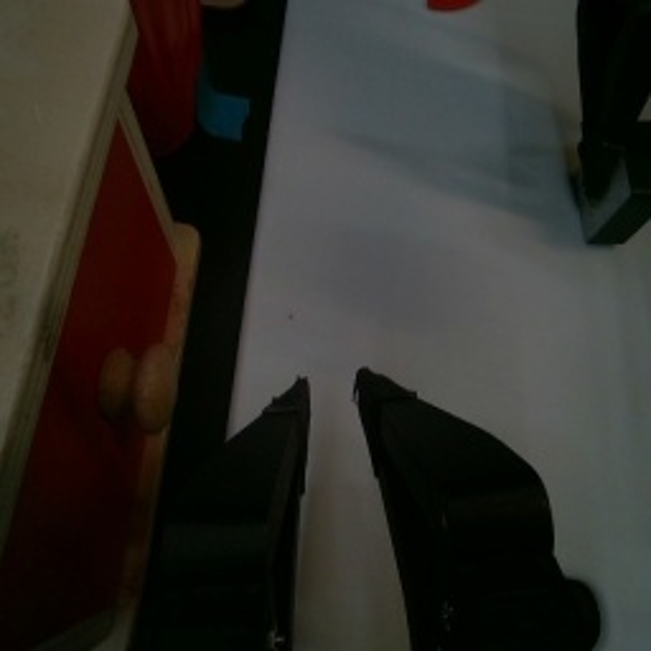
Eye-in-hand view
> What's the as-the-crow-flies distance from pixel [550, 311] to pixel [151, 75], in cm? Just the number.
21.1
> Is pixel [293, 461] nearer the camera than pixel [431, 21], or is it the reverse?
pixel [293, 461]
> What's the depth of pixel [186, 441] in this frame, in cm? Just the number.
17.4
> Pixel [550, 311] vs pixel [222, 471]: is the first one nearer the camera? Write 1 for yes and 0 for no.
0
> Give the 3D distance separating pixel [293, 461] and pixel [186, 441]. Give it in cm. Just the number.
9.0
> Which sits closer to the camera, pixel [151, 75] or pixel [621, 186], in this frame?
pixel [151, 75]
